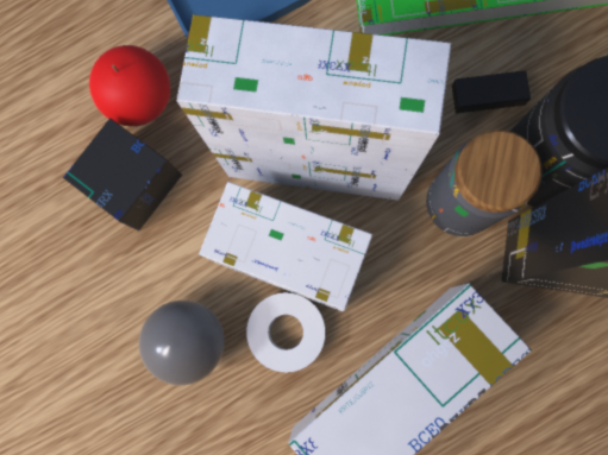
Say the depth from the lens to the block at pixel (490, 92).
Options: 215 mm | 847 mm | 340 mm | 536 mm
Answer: 536 mm
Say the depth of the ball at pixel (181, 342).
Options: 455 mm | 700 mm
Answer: 455 mm
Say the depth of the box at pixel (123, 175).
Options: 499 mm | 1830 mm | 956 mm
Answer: 499 mm
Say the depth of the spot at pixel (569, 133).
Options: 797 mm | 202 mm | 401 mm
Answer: 401 mm
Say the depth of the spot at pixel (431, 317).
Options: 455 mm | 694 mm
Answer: 455 mm
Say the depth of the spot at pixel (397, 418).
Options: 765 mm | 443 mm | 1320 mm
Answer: 443 mm
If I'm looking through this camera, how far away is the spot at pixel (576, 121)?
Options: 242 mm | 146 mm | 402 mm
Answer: 402 mm
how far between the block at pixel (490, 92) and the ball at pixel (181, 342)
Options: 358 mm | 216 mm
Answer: 358 mm
